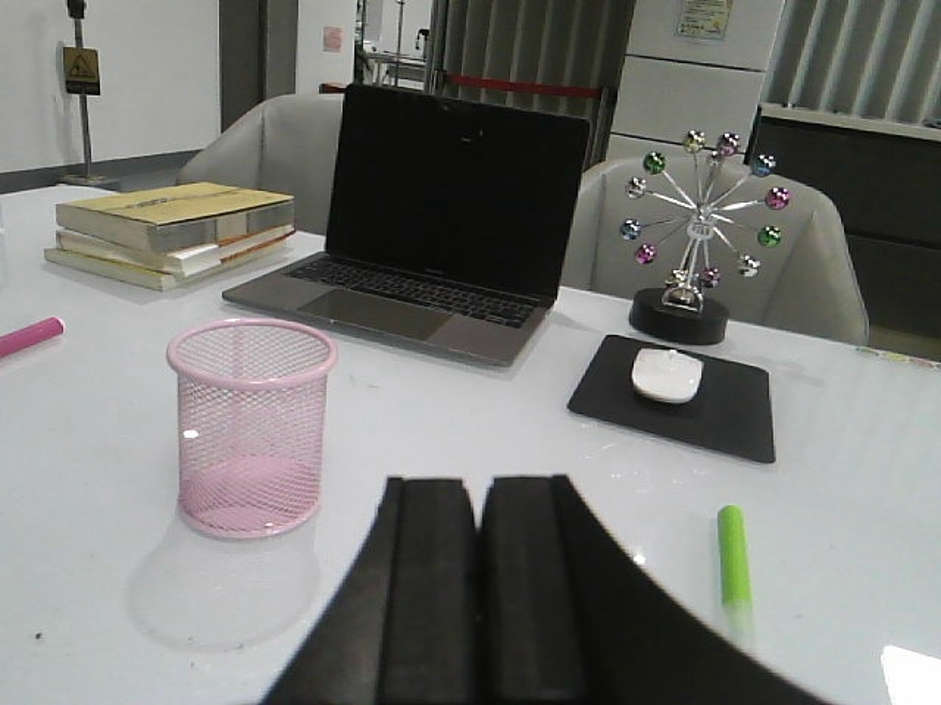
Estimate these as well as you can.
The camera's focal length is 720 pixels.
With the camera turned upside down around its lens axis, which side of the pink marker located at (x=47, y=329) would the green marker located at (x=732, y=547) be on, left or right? left
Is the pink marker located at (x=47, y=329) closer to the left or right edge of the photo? left
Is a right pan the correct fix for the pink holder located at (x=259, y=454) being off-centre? no
